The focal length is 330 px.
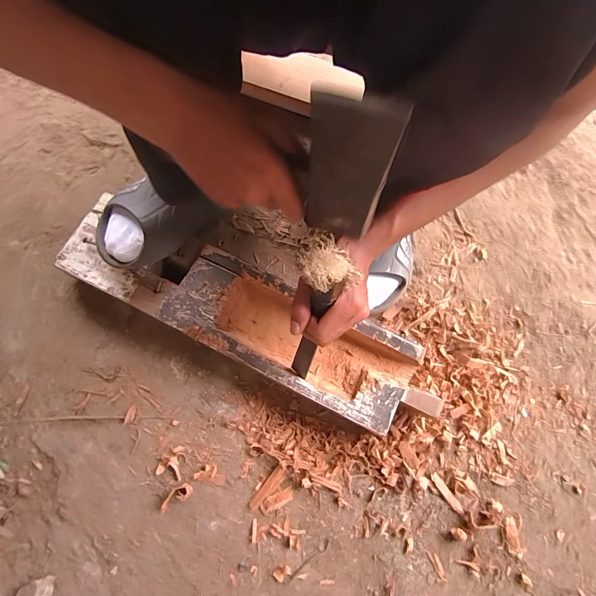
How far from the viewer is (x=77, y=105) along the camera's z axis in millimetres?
653

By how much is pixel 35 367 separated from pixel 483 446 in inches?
26.84

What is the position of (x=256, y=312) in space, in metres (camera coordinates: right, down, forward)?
(-0.064, 0.022, 0.512)

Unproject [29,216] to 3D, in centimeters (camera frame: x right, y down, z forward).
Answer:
(-47.1, -14.3, 58.7)

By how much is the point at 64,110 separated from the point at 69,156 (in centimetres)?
10.1

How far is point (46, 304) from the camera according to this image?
0.544m

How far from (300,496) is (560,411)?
1.335ft

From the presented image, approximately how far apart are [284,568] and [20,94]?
3.109 feet

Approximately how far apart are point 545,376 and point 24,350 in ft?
2.659

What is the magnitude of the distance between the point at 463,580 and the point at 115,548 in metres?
0.457

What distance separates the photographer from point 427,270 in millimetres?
564

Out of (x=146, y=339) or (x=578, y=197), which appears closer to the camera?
(x=146, y=339)

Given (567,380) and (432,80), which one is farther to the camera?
(567,380)

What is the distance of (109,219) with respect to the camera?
1.586 ft

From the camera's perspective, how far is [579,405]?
506 mm

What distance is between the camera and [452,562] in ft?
1.451

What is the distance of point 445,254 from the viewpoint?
573 mm

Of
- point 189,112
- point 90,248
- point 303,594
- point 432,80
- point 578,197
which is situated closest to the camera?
point 189,112

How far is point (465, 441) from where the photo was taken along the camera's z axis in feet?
1.591

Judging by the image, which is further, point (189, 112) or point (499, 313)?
point (499, 313)

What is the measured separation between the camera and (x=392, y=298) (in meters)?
0.532

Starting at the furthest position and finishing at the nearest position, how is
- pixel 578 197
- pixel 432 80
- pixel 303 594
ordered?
pixel 578 197 > pixel 303 594 > pixel 432 80

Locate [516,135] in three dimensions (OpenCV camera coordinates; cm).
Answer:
(17.9, -13.3, 27.4)
